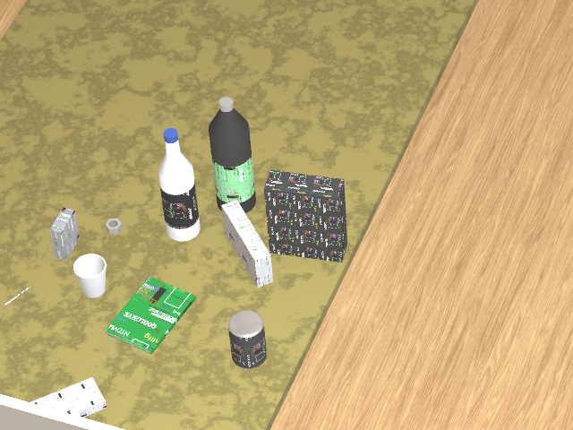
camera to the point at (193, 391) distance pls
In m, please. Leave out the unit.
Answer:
4.71
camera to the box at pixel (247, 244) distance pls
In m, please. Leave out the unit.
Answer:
4.86
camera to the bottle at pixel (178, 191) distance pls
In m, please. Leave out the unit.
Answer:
4.88
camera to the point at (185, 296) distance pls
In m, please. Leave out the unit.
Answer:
4.87
